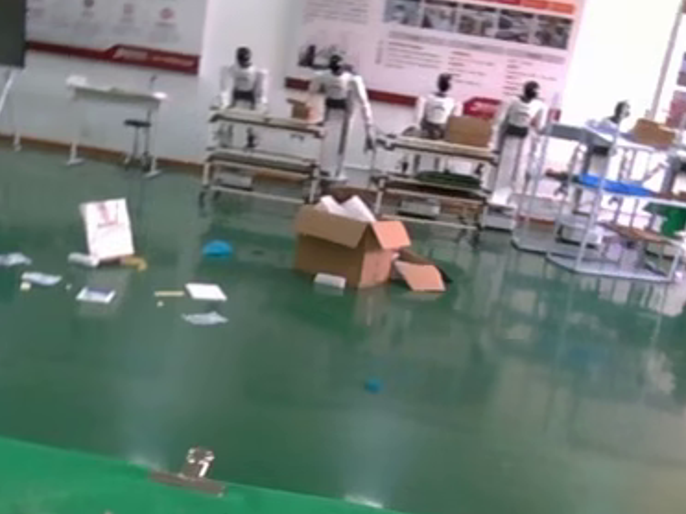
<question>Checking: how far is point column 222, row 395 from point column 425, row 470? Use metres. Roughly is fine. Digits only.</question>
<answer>0.8</answer>
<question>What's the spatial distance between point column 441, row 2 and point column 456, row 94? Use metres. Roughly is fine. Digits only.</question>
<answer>0.8</answer>
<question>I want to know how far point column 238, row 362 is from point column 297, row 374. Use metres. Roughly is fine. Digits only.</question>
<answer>0.3</answer>
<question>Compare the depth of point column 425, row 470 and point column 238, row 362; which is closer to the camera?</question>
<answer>point column 425, row 470</answer>
